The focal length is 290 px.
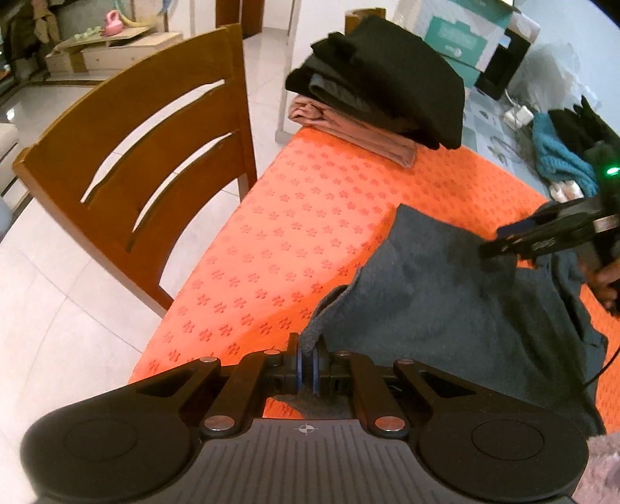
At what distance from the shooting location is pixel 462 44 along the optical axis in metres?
0.32

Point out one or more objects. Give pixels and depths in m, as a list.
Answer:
- orange flower-patterned tablecloth (310, 217): 0.319 m
- dark teal-grey garment (446, 295): 0.277 m
- wooden chair (147, 155): 0.371 m

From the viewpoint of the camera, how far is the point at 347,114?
0.36 m

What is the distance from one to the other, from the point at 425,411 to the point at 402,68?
1.171 feet

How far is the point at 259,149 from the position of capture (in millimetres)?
1512

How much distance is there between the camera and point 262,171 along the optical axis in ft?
4.71

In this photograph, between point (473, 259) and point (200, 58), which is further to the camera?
point (200, 58)

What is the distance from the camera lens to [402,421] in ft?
0.20

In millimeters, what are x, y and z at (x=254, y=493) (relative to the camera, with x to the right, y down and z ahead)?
(-9, 39, 40)

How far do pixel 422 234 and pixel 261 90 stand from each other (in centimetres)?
204.5

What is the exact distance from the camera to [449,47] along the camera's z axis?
0.33m

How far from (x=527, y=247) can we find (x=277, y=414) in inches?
12.36

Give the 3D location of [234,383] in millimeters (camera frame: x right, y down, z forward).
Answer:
(-21, 34, 81)

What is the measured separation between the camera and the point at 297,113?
15.11 inches

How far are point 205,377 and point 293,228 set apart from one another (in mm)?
239

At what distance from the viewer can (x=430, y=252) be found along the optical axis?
0.983 ft

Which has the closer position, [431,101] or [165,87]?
[431,101]

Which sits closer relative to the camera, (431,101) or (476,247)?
(431,101)
